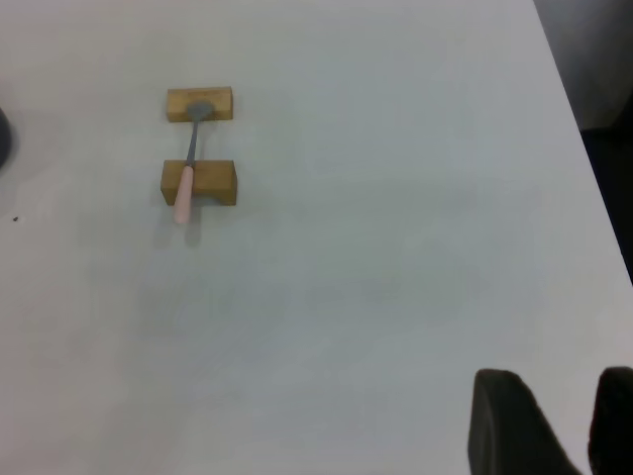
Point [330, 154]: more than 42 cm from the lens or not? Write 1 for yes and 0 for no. 1
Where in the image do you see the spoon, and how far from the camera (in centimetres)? [184, 194], 51.1 cm
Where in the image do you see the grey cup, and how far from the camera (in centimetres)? I can't answer that: there isn't a grey cup in the photo.
